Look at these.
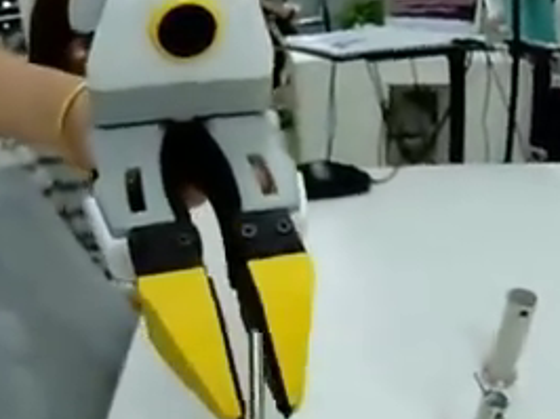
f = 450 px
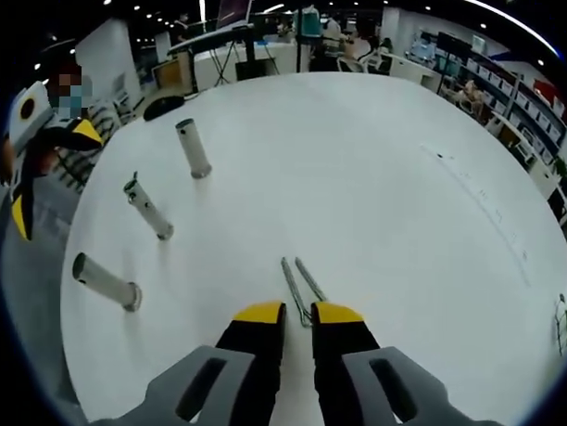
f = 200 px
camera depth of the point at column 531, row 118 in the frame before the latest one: 77.6 in
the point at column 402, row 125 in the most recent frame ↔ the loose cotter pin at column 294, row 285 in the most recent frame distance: 12.9 in
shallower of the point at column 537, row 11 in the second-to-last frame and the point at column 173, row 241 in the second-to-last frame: the point at column 173, row 241 in the second-to-last frame
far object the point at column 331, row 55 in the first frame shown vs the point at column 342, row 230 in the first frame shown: the point at column 331, row 55 in the first frame shown
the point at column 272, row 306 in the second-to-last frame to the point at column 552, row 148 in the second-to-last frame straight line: 94.7 in
